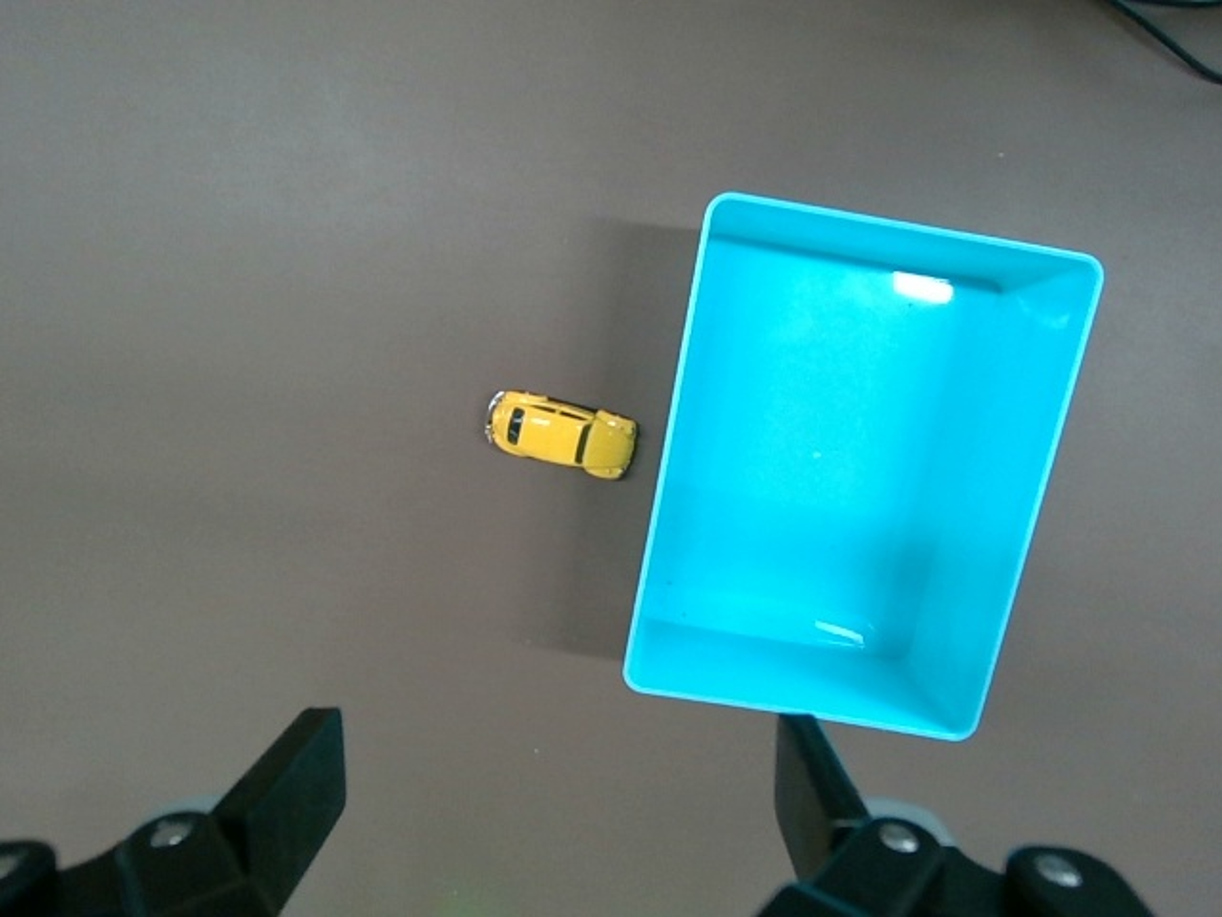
**Question:** Determine the 3D coordinates of the yellow beetle car in the camera frame, defined as x right, y up, z backward, and express them in centimetres.
**Answer:** (-6.2, 2.6, -52.6)

